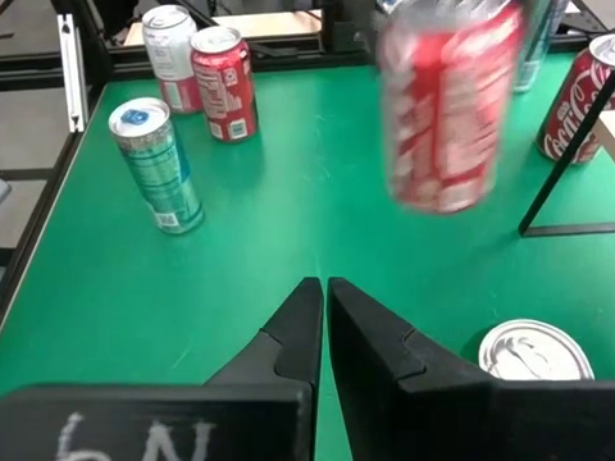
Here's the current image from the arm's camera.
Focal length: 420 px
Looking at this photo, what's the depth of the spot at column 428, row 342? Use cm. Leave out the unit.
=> 7.1
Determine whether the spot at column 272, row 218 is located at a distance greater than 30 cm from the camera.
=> Yes
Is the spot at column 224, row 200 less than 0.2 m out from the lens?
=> No
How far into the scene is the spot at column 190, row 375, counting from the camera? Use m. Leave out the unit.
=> 0.345
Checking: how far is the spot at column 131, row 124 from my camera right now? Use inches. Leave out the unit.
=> 13.4
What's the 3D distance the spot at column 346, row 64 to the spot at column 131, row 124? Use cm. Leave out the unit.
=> 37.8
